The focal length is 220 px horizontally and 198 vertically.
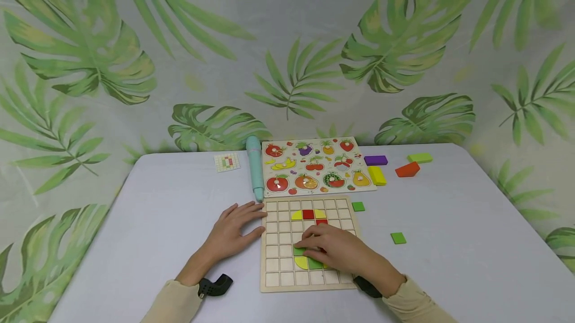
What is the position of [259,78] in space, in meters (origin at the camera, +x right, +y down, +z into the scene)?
(-0.055, -0.212, 0.493)

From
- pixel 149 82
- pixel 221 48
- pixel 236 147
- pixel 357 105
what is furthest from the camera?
pixel 236 147

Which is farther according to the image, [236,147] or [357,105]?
[236,147]

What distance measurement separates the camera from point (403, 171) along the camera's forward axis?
1.943ft

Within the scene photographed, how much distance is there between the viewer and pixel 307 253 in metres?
0.443

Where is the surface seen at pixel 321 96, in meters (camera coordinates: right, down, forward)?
(0.097, -0.189, 0.553)

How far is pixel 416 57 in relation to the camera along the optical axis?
46.4 cm

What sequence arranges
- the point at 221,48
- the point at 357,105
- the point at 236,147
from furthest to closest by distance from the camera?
the point at 236,147 → the point at 357,105 → the point at 221,48

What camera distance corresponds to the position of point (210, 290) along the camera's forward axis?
389 millimetres

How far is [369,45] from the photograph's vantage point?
0.447 m

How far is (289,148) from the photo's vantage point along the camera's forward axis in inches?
26.31

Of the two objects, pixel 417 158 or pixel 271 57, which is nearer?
pixel 271 57

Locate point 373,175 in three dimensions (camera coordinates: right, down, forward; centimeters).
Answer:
(23.9, 3.6, 57.8)

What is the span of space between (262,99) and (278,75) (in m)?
0.078

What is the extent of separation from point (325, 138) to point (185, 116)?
41.6 cm

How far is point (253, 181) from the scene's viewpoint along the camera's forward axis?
1.853 feet

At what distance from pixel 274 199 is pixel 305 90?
31.2 cm

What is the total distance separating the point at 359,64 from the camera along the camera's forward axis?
1.582ft

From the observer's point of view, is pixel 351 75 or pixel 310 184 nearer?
pixel 351 75

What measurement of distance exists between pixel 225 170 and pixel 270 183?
14.5cm

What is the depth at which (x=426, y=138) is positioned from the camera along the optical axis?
27.94 inches

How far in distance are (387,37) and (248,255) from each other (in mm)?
578

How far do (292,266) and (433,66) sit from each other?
56.7 cm
